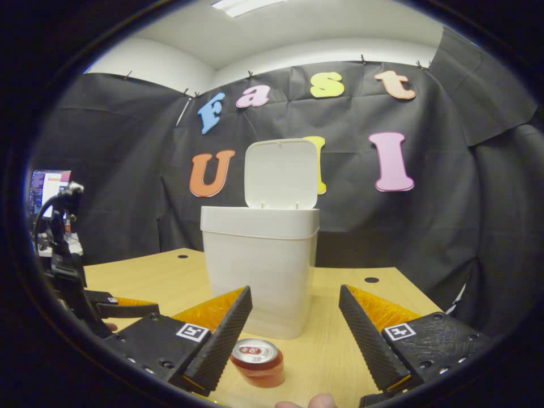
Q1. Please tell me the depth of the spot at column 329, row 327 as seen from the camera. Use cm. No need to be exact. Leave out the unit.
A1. 30

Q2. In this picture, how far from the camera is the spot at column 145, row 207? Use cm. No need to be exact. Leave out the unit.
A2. 98

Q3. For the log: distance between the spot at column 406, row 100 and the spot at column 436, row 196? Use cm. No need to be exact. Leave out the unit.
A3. 56

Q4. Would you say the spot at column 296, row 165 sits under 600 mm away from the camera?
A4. yes

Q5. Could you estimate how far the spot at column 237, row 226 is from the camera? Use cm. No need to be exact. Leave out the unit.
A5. 27

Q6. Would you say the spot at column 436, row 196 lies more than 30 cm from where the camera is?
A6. yes

